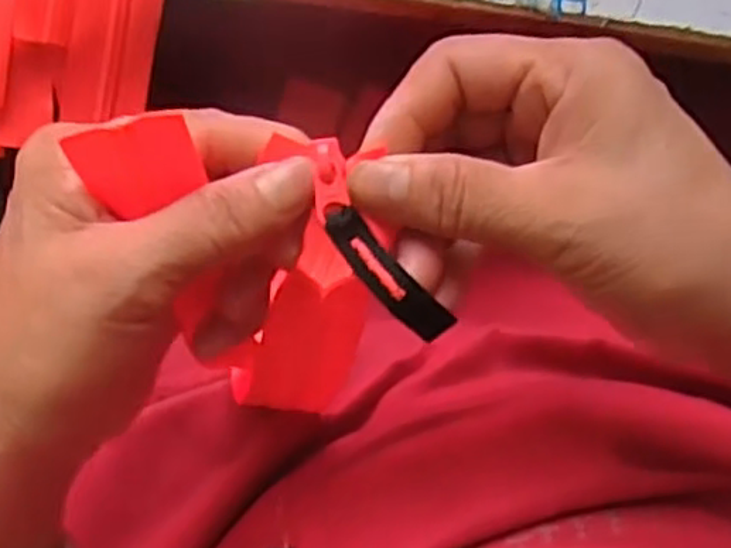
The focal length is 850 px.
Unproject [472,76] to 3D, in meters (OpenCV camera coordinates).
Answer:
(0.030, -0.055, 0.237)

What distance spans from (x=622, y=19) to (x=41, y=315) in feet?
0.857

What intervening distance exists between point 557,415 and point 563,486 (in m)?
0.031

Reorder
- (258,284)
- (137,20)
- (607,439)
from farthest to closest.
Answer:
(137,20)
(607,439)
(258,284)

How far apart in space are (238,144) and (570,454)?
0.149 m

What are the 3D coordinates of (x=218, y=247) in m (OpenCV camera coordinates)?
(-0.038, -0.007, 0.224)

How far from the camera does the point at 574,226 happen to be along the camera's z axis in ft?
0.702

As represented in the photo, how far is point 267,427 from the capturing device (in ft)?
1.118

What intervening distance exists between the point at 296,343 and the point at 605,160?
0.397ft

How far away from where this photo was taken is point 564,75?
0.748 ft

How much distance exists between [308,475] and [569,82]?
172mm

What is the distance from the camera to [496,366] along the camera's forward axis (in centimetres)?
35.2

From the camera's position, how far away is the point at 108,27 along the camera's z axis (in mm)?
332

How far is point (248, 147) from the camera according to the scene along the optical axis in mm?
242

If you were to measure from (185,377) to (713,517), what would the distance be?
206mm

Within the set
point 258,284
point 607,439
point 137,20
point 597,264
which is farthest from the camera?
point 137,20

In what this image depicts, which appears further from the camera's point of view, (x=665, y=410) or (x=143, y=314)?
(x=665, y=410)

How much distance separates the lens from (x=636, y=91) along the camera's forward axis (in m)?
0.222

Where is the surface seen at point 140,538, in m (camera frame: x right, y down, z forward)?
(-0.088, 0.104, 0.336)

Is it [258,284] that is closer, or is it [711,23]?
[258,284]

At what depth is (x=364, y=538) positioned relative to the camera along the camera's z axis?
28.6cm

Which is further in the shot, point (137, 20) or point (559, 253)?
point (137, 20)

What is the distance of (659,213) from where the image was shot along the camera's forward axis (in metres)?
0.213
